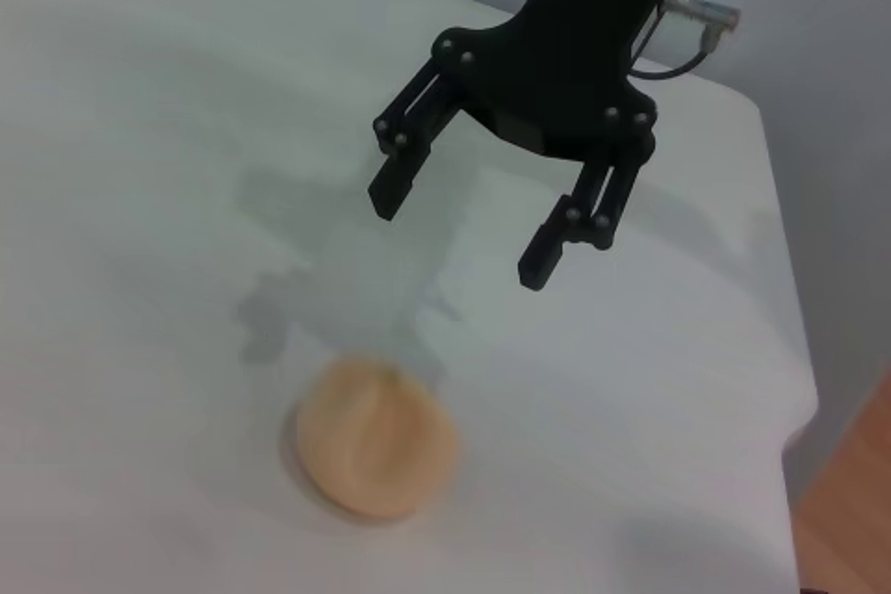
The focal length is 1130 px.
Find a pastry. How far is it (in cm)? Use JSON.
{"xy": [374, 437], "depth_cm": 45.5}
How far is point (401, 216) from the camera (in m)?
0.617
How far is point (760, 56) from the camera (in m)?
0.903
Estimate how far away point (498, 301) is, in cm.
57.3
